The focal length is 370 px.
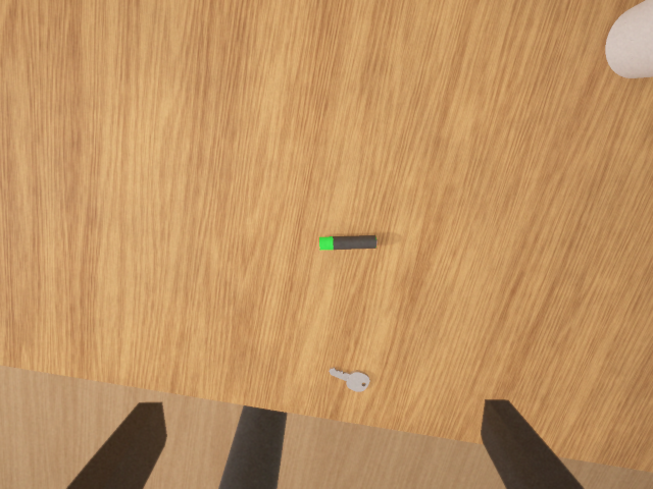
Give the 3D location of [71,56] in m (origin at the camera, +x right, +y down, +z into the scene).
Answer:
(-0.175, -0.129, 0.254)

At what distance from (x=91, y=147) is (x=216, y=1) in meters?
0.137

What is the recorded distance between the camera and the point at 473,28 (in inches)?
9.84

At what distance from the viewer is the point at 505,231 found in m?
0.290

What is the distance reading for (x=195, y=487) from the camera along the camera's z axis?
3.906 feet

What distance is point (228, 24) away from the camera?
0.249 m

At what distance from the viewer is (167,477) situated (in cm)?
117.8

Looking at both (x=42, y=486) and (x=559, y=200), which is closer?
(x=559, y=200)

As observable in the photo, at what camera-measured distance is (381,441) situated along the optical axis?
44.99 inches

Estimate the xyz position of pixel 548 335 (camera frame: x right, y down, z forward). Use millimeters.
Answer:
(190, 78, 316)

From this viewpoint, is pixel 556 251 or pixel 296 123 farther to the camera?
pixel 556 251

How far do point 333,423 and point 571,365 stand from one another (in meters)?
0.932

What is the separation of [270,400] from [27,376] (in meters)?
1.129

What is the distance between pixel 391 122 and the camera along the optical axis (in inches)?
10.50

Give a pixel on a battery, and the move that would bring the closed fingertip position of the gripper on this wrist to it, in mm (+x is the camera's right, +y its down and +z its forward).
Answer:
[348,242], offset (17, -43, 193)

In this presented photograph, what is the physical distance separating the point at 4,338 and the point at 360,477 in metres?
1.159

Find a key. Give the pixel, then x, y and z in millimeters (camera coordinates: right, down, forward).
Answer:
(352, 378), at (23, 117, 323)

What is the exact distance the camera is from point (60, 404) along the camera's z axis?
1099 mm

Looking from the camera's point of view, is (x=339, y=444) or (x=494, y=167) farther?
(x=339, y=444)
